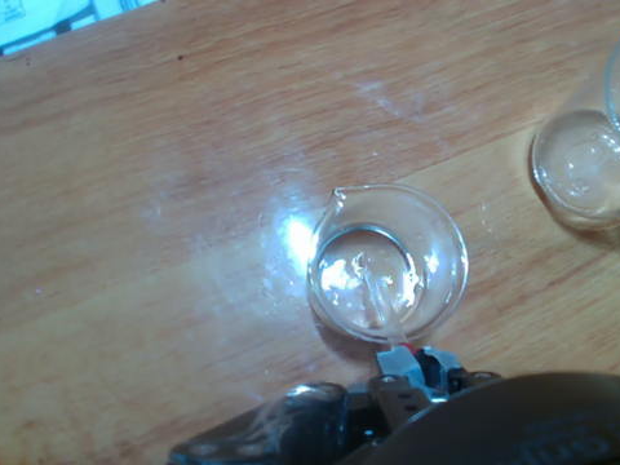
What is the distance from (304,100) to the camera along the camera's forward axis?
0.363m

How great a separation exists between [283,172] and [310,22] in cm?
10.0

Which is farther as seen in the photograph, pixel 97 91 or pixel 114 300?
pixel 97 91

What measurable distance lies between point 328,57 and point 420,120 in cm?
7.0

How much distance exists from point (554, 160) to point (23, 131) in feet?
1.056

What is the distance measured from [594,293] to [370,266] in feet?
0.435

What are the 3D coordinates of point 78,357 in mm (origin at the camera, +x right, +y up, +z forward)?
(-132, -71, 334)

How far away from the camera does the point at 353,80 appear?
1.198 feet

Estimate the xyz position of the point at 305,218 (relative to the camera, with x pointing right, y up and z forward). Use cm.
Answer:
(-0.3, 0.8, 34.9)

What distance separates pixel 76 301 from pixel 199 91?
5.73 inches

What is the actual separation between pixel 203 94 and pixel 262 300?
0.132m

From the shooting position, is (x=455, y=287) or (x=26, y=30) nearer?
(x=455, y=287)

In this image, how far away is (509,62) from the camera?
14.48 inches

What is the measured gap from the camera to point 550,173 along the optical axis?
0.353m

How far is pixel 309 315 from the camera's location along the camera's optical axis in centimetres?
33.9

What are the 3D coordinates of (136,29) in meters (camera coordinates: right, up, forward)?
(-0.109, 0.128, 0.370)

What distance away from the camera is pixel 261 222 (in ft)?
1.143

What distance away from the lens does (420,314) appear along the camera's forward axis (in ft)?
1.107

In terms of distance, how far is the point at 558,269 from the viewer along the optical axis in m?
0.345

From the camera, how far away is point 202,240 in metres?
0.346
